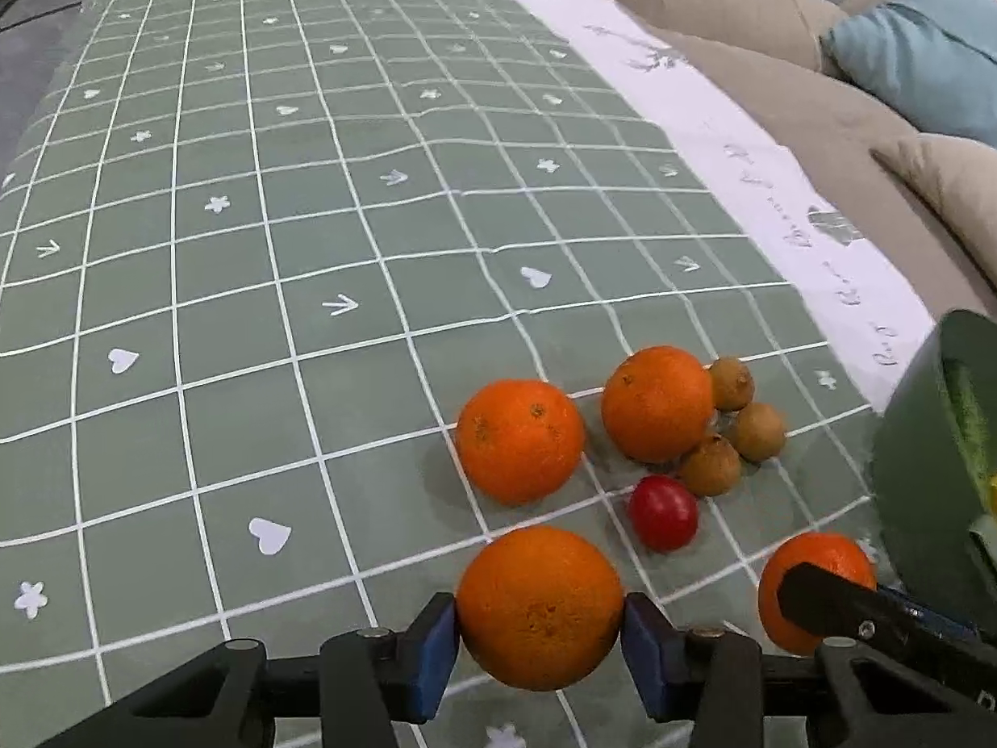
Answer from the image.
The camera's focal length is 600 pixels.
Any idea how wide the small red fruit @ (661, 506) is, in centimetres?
2.7 cm.
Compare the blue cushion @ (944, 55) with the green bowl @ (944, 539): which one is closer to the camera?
The green bowl.
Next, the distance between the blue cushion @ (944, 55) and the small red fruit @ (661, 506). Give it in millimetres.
1027 mm.
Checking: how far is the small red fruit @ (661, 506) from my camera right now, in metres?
0.220 m.
